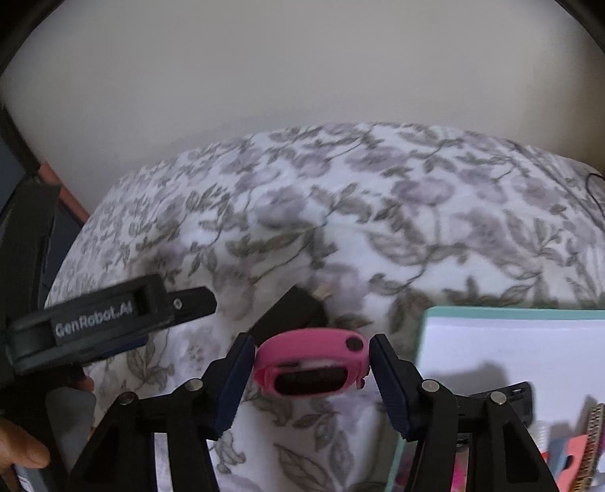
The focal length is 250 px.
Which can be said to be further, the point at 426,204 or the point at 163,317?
the point at 426,204

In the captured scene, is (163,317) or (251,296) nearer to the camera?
(163,317)

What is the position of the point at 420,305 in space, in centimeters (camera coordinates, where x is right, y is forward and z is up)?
(9.0, 16.7, -4.4)

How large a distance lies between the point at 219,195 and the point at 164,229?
10.1 centimetres

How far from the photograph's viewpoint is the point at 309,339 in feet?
0.330

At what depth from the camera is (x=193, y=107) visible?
425 millimetres

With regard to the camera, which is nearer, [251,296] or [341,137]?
[251,296]

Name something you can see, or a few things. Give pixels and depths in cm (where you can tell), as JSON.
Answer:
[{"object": "pink wristband", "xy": [313, 361]}, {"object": "floral blanket", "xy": [384, 215], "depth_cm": 22.4}]

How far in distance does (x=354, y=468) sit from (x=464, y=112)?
460 millimetres

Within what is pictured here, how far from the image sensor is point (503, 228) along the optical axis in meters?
0.179

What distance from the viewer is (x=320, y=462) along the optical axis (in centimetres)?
11.9

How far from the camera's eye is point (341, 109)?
1.176 feet

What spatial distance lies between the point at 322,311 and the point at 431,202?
0.520 ft

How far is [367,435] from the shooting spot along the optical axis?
0.123 metres

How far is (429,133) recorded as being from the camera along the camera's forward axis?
0.295m

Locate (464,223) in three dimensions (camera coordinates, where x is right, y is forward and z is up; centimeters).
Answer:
(15.1, 19.4, 2.5)

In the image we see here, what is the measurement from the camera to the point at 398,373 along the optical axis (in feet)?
0.257

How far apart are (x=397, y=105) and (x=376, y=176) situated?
17.0 centimetres
